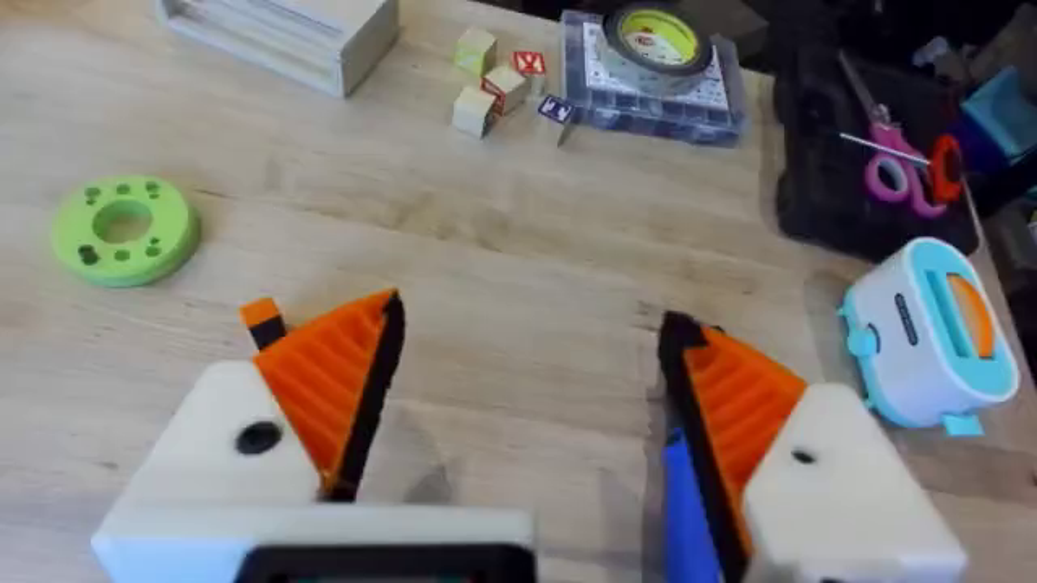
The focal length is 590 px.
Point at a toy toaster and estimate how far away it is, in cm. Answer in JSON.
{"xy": [927, 345], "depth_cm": 42.6}
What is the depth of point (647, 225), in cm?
54.1
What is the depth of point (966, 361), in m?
0.418
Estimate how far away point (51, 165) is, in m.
0.454
